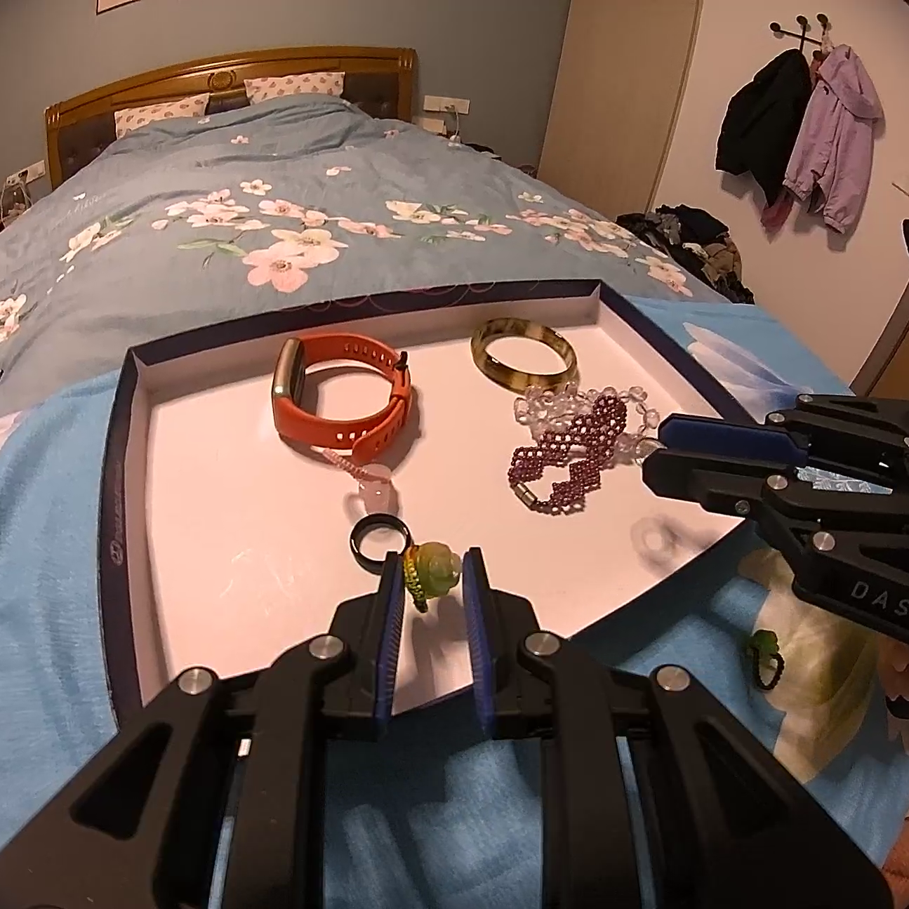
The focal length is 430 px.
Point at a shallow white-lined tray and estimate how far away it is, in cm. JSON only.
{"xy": [249, 518], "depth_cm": 15.6}
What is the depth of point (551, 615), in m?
0.14
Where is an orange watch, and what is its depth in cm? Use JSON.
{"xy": [366, 435], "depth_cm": 16.6}
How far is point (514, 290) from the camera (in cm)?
25.1
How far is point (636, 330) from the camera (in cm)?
25.6
